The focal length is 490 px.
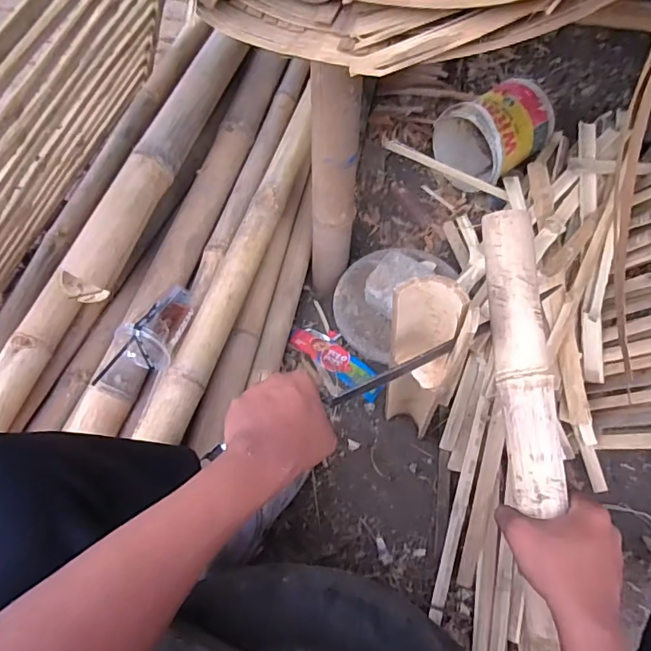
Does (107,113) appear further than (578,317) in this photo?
Yes

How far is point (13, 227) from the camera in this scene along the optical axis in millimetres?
810

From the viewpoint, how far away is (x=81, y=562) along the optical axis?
31.3 cm

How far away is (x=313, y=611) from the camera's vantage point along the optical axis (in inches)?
22.98

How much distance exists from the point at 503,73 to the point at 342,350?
92.2 centimetres

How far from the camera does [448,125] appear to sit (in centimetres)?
107.6

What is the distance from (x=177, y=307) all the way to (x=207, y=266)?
12.9cm

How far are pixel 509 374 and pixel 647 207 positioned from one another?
62.1cm

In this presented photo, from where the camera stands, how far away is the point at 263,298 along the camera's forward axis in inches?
36.12

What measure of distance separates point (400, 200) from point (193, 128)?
1.548 ft

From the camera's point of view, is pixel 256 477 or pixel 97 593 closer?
pixel 97 593

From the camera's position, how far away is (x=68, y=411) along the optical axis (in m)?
0.81

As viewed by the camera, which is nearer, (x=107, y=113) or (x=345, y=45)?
(x=345, y=45)

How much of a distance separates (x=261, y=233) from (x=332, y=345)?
0.25 metres

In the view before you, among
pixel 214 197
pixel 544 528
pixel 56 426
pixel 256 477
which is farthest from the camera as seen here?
pixel 214 197

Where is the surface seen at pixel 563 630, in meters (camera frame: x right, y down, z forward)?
(0.179, 0.229, 0.372)

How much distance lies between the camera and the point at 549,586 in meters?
0.39

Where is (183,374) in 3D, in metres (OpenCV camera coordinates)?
(-0.213, 0.073, 0.739)

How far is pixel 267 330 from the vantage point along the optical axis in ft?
3.03

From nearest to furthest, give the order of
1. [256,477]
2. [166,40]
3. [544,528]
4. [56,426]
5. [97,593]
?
[97,593] < [256,477] < [544,528] < [56,426] < [166,40]

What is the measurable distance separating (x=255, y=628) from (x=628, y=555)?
593 millimetres

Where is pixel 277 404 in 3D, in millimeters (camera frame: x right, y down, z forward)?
(-43, 70, 436)

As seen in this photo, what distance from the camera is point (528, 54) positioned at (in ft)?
4.44
